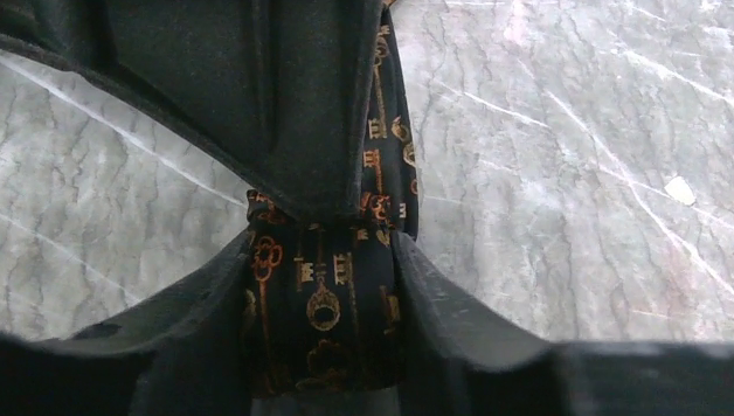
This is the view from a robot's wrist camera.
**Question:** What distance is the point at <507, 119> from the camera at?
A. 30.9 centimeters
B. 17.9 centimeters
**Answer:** B

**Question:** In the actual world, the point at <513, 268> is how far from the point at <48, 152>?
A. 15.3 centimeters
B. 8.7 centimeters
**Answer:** A

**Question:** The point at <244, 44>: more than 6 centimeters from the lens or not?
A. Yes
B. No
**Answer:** A

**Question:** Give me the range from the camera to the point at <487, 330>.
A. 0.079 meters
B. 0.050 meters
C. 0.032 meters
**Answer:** A

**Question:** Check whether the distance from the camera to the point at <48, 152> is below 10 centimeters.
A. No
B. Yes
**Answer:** A

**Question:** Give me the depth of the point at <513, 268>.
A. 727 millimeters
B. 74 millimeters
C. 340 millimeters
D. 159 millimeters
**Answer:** D

